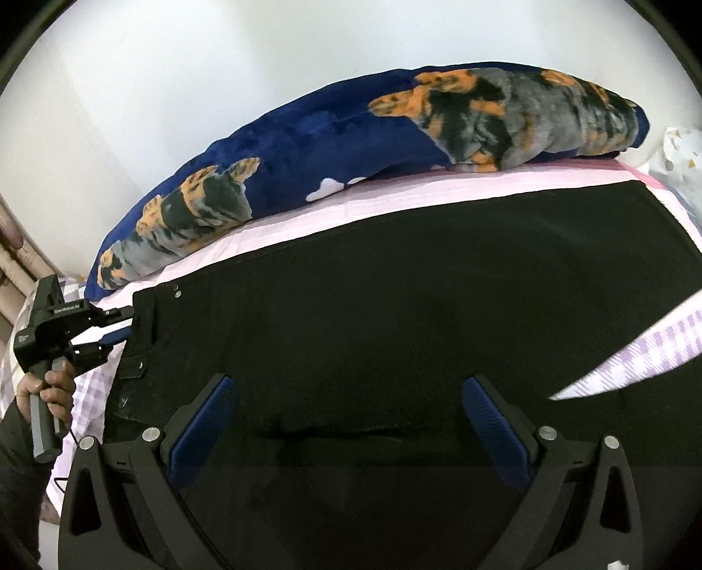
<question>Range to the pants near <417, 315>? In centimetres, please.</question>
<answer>17.6 cm</answer>
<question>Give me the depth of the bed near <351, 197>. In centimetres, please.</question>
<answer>30.5 cm</answer>
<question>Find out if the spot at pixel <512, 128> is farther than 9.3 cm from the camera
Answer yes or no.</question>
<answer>yes</answer>
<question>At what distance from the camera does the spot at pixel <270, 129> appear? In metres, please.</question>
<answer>0.250 m</answer>
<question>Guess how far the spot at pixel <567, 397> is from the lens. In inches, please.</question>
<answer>4.6 in</answer>
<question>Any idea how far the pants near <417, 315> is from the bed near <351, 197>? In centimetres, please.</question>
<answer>18.9 cm</answer>
